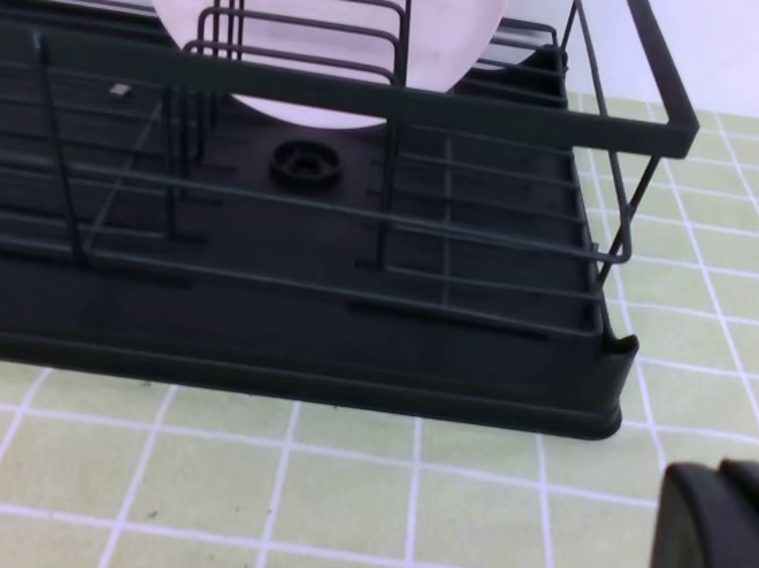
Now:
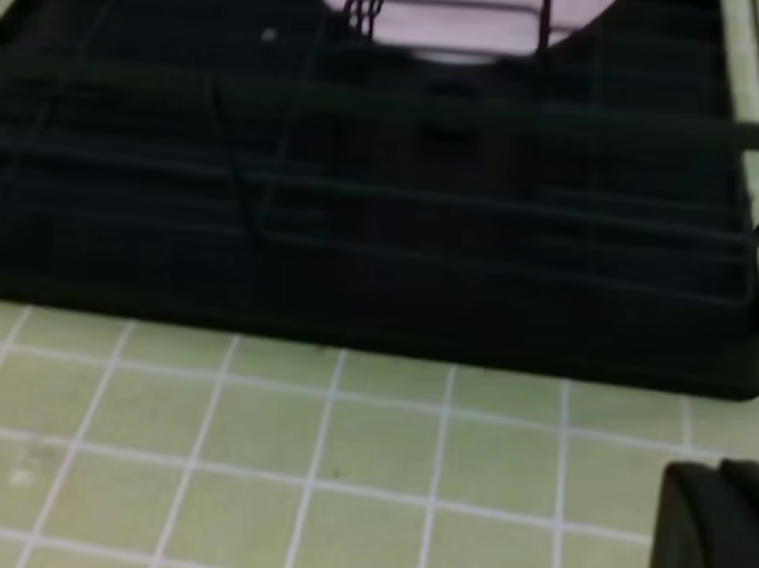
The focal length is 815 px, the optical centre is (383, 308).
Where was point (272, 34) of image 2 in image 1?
[122, 89]
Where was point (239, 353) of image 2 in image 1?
[48, 385]
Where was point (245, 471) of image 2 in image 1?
[39, 512]
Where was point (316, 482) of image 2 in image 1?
[127, 524]
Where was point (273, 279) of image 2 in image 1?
[96, 307]
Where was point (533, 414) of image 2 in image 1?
[384, 450]
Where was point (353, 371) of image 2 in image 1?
[184, 405]
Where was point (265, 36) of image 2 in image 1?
[115, 90]
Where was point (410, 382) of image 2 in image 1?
[248, 417]
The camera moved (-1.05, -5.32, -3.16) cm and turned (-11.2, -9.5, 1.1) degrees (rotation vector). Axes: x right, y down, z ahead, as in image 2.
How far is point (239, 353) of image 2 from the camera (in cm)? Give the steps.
Match in image 1: (48, 385)
Lens distortion: small
With the camera's turn undone = (48, 385) rotated by (11.2, 9.5, -1.1) degrees = (197, 230)
Parallax in y = 230 - 353 = -123 px
Pixels from centre = 230 - 308 = -78 px
Depth = (focal length * move down - pixels from centre * move ahead) / parallax = (815 * (-5.32) - (-78) * (-3.16)) / (-123) = (-4335.8 - 246.48) / (-123) = -4582.28 / (-123) = 37.3 cm
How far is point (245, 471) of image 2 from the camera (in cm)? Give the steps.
Match in image 1: (39, 512)
Lens distortion: small
With the camera's turn undone = (39, 512) rotated by (11.2, 9.5, -1.1) degrees = (199, 347)
Parallax in y = 347 - 471 = -124 px
Pixels from centre = 347 - 308 = 39 px
Depth = (focal length * move down - pixels from centre * move ahead) / parallax = (815 * (-5.32) - 39 * (-3.16)) / (-124) = (-4335.8 - (-123.24)) / (-124) = -4212.56 / (-124) = 34.0 cm
